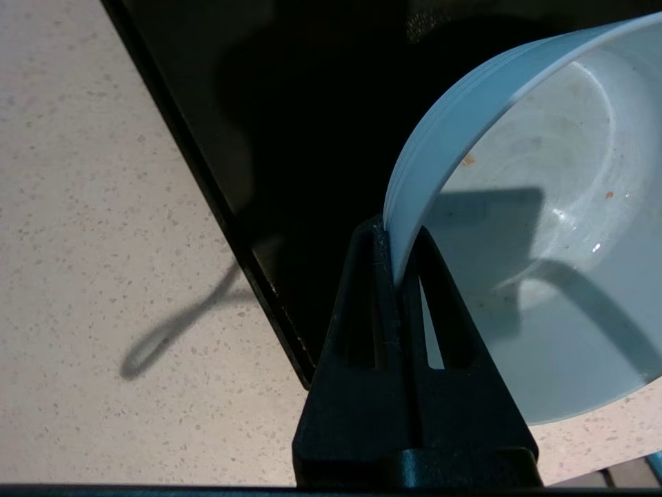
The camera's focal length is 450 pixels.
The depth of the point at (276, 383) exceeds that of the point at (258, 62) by 4.1 cm.
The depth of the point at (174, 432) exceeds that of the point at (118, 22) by 5.9 cm.
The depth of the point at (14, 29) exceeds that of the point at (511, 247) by 6.8 cm.
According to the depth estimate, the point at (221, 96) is 25.5 cm from the camera.
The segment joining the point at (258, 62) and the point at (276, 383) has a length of 19.3 cm.
